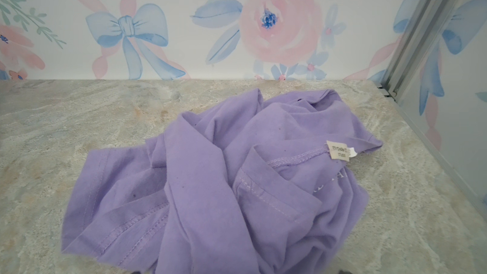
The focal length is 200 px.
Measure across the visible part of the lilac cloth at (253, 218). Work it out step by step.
Real size ≈ 26.6 cm
Endpoints: (64, 218), (358, 219)
Size in pixels = √((358 − 64)² + (219 − 218)²) = 294 px
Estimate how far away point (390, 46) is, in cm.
37.5
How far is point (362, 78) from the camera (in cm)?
41.6
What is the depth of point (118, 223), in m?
0.165
